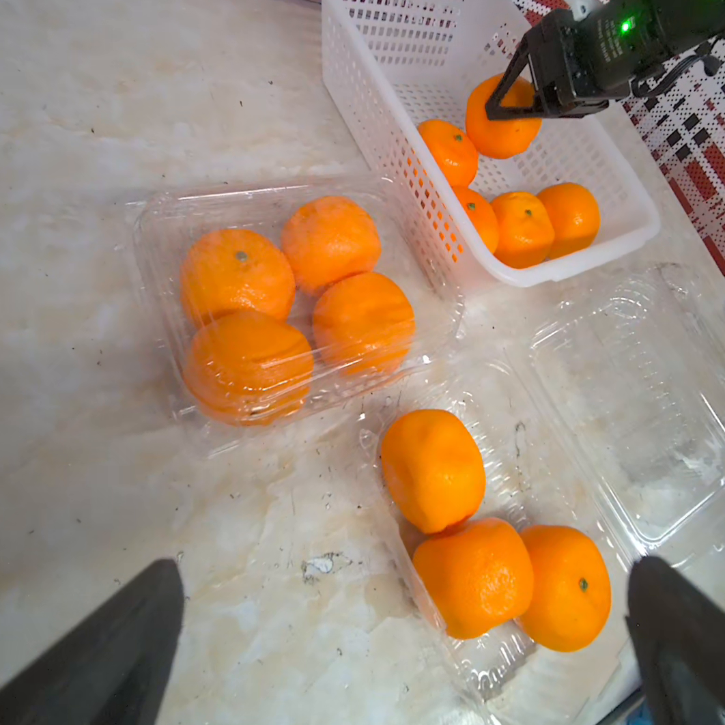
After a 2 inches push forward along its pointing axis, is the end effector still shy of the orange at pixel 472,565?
Yes
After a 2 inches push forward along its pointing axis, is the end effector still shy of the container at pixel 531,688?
Yes
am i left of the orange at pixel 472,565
Yes
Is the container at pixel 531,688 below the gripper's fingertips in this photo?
Yes
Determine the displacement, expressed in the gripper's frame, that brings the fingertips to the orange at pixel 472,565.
Right: 1.6 inches, down: 5.8 inches and forward: 4.5 inches
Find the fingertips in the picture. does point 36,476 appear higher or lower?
Higher
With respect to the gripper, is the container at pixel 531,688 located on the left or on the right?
Right
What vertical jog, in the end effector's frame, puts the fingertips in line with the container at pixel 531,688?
Down: 10.3 inches
